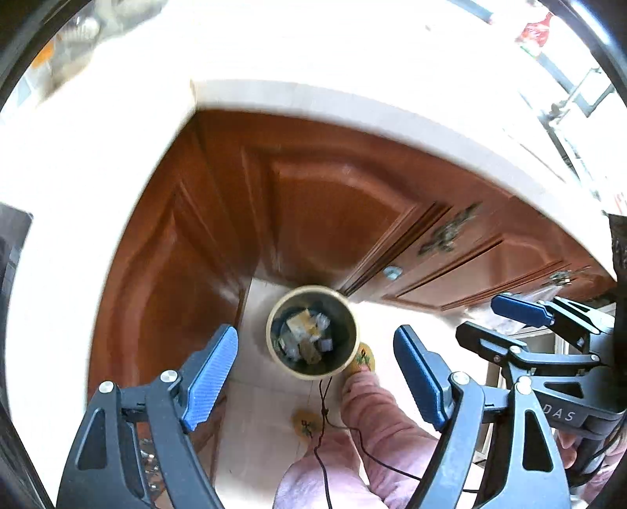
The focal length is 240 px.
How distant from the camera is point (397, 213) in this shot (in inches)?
11.79

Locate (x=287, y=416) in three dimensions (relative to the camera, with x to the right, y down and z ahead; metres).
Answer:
(-0.079, 0.499, 0.689)

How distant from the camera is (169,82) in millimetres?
134

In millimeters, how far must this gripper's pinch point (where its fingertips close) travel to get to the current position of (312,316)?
653

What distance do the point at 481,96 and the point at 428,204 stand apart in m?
0.18

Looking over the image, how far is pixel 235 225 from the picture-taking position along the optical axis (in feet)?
1.50

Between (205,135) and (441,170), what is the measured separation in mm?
249

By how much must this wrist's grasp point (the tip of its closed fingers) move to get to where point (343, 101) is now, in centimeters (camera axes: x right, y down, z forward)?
(2.5, -16.2, 2.5)

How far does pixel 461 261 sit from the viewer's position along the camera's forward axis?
399mm

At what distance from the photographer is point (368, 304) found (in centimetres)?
82.7

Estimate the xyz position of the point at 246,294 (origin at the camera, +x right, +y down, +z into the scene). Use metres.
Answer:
(-0.213, 0.096, 0.773)

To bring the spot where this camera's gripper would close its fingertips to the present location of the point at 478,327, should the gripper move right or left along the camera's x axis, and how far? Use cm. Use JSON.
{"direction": "right", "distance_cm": 10.5}

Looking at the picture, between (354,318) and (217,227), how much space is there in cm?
39.5

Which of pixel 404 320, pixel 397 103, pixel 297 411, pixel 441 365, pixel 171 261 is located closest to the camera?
pixel 441 365

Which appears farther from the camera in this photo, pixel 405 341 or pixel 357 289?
pixel 357 289

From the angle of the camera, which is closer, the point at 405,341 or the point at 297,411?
the point at 405,341

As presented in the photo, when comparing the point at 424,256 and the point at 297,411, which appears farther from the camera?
the point at 297,411

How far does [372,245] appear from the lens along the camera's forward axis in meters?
0.41

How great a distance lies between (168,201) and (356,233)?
277 millimetres

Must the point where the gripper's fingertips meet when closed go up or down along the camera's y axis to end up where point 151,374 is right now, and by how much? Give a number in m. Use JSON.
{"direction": "down", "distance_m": 0.092}

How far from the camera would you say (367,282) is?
1.859 ft

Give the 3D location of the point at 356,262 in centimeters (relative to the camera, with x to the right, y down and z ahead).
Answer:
(9.2, -0.6, 49.8)

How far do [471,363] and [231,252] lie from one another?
3.283 ft

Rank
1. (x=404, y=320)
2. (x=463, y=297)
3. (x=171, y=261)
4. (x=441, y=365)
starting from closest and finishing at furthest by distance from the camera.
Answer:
1. (x=441, y=365)
2. (x=171, y=261)
3. (x=463, y=297)
4. (x=404, y=320)

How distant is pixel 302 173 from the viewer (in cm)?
26.7

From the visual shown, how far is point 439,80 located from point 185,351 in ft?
1.67

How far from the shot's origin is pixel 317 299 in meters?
0.68
